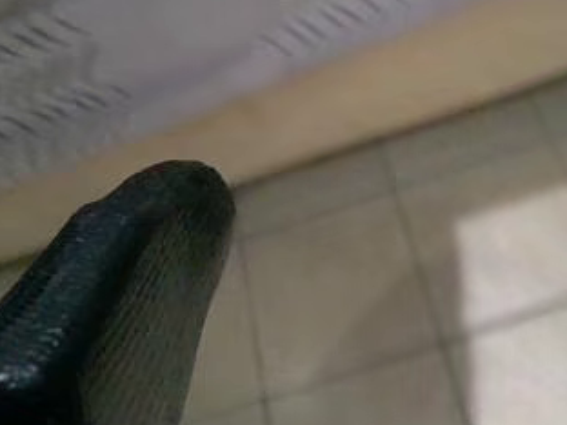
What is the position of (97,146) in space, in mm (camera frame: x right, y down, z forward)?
(-156, -58, 654)

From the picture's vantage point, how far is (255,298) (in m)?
0.825

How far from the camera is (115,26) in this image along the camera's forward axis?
22.01 inches

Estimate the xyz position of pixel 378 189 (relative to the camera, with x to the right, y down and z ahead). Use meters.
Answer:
(0.108, -0.025, 0.828)

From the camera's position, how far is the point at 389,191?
824 millimetres

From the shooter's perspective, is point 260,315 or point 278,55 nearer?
point 278,55

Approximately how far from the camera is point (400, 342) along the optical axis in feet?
2.458

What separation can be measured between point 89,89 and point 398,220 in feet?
1.185

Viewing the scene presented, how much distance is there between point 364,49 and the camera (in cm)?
61.8

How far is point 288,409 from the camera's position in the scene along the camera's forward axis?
76.5 centimetres

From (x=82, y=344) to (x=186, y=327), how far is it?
0.96 inches

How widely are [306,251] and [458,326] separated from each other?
0.622 feet

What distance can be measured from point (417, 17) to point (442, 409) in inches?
14.54

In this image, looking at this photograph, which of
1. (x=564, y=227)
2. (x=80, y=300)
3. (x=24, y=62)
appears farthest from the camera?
(x=564, y=227)

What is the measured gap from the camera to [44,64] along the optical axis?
52.5cm

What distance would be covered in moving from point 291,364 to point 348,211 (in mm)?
174

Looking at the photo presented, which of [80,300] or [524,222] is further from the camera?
[524,222]

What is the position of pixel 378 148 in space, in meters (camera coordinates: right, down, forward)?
(0.111, -0.075, 0.850)

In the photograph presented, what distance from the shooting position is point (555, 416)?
0.666 m

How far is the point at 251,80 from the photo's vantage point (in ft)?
2.047

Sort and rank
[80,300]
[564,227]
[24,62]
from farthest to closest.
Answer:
[564,227] → [24,62] → [80,300]

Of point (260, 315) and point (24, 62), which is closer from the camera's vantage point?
point (24, 62)

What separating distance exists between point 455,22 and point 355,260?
0.972ft
